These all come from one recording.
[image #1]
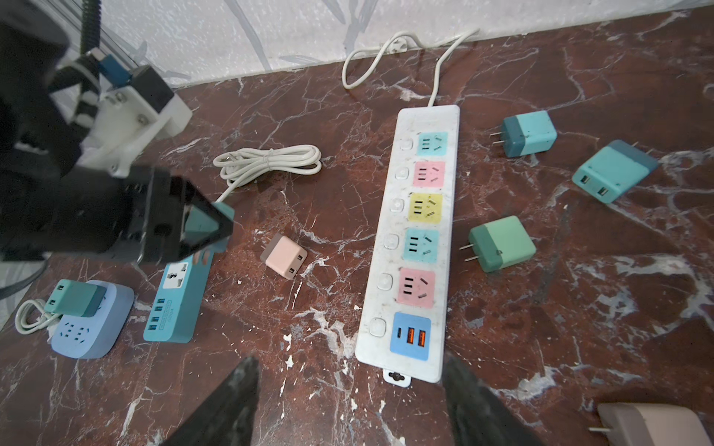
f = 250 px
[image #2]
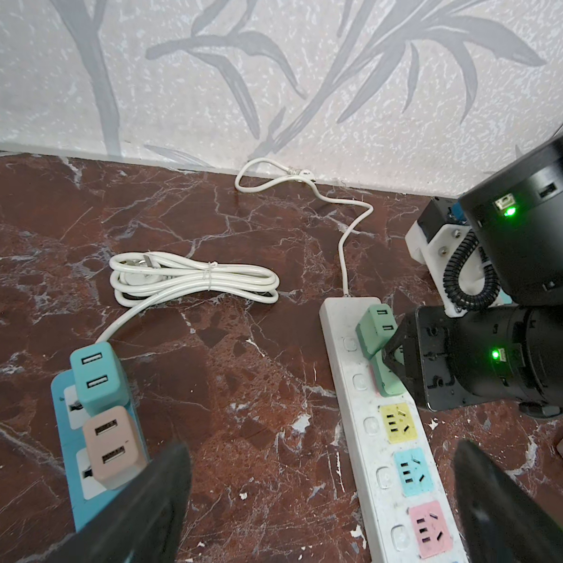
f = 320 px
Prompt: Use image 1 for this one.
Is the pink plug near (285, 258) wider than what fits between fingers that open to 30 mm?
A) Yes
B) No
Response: A

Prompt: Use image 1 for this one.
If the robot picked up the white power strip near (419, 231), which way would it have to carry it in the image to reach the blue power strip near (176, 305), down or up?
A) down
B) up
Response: A

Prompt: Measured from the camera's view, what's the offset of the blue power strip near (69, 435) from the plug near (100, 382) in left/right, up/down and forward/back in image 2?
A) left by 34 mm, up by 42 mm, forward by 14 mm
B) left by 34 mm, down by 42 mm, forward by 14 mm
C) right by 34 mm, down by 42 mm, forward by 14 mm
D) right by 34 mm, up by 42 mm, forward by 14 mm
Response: B

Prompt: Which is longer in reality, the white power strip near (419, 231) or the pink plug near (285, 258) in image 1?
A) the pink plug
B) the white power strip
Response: B

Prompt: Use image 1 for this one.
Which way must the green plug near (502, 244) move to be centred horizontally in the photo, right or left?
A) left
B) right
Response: A

